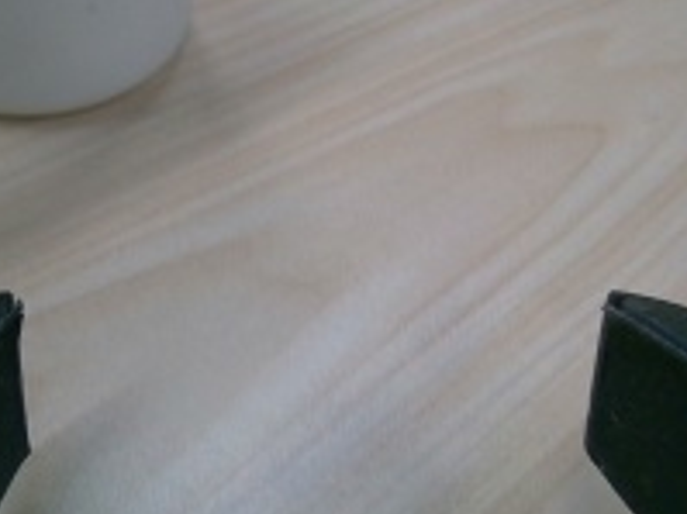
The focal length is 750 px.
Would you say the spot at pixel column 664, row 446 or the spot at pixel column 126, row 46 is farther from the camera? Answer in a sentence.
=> Between the spot at pixel column 664, row 446 and the spot at pixel column 126, row 46, the more distant from the lens is the spot at pixel column 126, row 46.
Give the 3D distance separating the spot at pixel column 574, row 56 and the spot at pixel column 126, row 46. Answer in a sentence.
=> The distance separating the spot at pixel column 574, row 56 and the spot at pixel column 126, row 46 is roughly 112 mm.
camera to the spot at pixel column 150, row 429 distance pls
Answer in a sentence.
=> The spot at pixel column 150, row 429 lies at roughly 118 mm from the camera.
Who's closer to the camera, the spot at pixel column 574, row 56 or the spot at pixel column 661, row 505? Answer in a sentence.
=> Of the spot at pixel column 574, row 56 and the spot at pixel column 661, row 505, the lower depth value goes to the spot at pixel column 661, row 505.
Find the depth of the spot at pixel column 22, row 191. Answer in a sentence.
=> From the lens, the spot at pixel column 22, row 191 is about 140 mm away.
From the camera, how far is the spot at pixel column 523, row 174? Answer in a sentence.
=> The distance between the lens and the spot at pixel column 523, row 174 is 169 mm.
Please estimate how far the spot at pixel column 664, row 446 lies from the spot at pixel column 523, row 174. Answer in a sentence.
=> The 3D distance between the spot at pixel column 664, row 446 and the spot at pixel column 523, row 174 comes to 91 mm.
